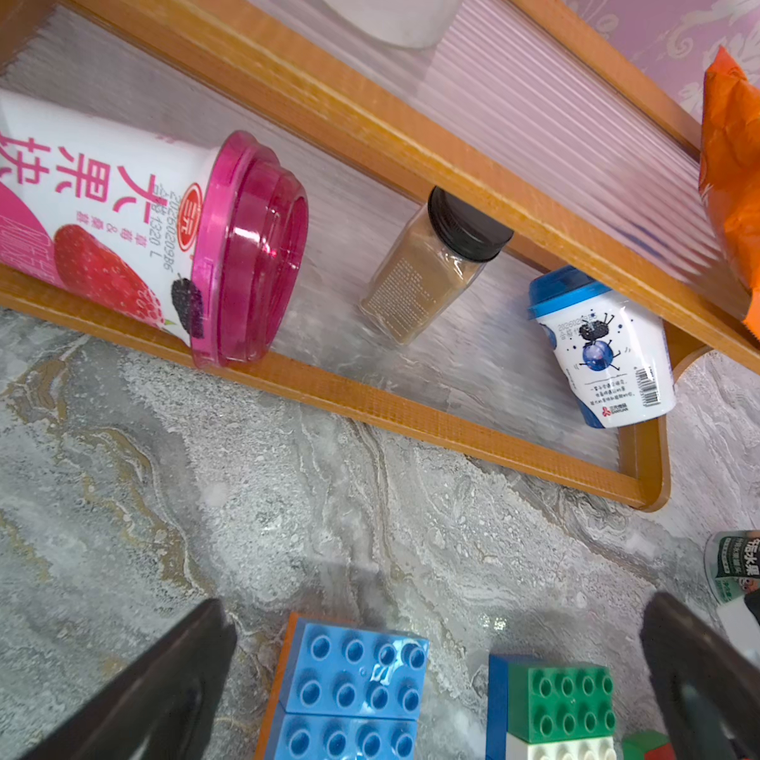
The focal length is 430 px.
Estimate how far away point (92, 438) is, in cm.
20.4
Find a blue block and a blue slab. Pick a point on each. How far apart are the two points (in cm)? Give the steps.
Blue block: pixel (356, 671), depth ≈ 19.4 cm
Blue slab: pixel (293, 732), depth ≈ 17.5 cm
Offset in the image plane ≈ 2.5 cm
Depth offset = 19.4 − 17.5 = 1.9 cm
Distance = √(offset in the image plane² + depth offset²) = √(2.5² + 1.9²) = 3.1 cm
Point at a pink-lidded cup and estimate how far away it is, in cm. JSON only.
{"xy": [149, 223], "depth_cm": 16.0}
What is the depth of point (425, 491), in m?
0.279
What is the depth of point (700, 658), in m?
0.076
